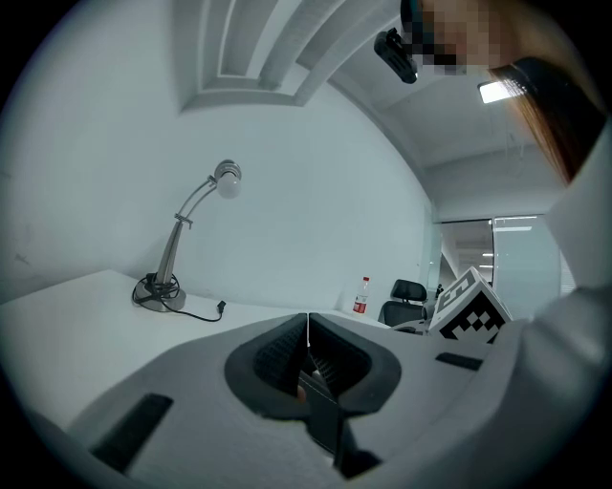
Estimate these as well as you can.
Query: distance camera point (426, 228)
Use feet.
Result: 5.4
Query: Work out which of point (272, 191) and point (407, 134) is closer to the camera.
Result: point (272, 191)
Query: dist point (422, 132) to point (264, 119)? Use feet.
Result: 8.8
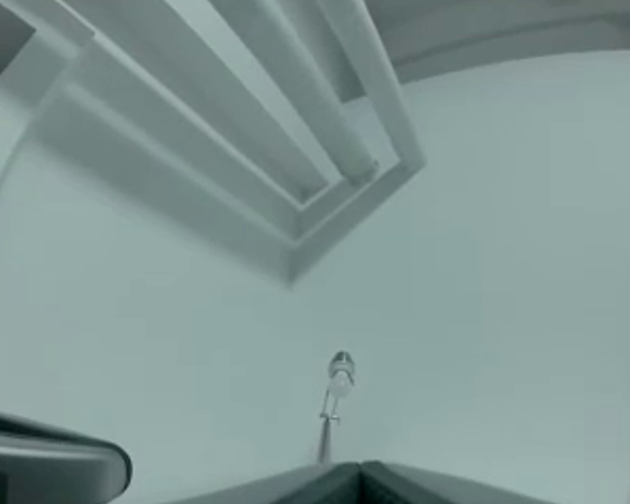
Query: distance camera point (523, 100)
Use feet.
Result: 3.4
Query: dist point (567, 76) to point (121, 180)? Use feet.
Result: 5.1
